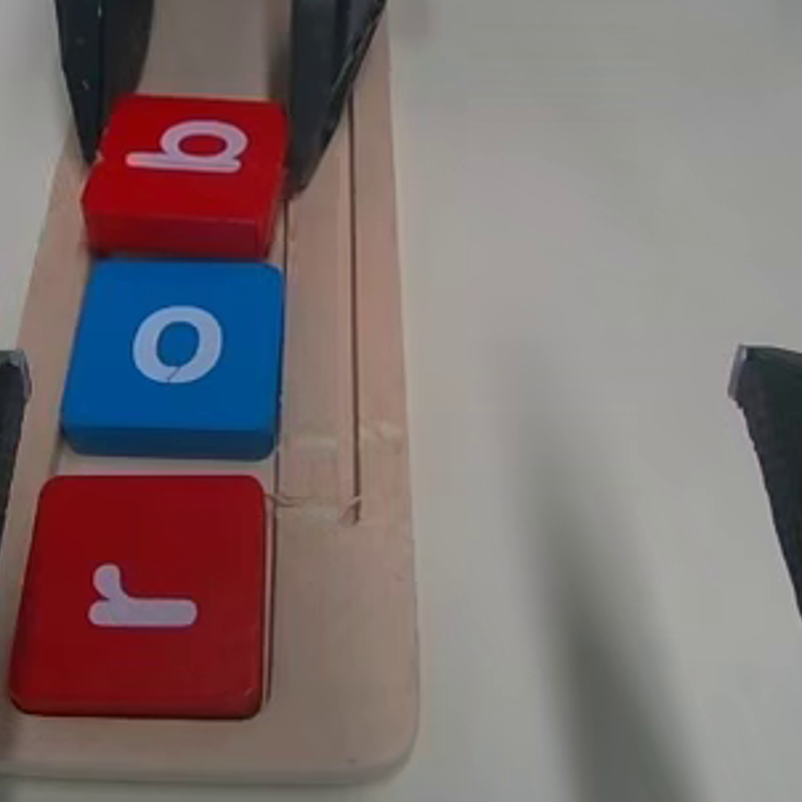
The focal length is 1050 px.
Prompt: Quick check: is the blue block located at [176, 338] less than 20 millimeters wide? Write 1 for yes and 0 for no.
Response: 0

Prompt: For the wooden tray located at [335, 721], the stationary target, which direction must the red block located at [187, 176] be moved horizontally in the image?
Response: right

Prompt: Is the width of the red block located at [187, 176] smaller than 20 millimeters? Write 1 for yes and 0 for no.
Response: 0

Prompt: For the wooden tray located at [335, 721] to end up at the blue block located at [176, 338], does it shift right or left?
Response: left

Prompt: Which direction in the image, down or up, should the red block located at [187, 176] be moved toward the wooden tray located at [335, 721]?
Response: down

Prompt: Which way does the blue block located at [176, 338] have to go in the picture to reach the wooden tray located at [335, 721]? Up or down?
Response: down

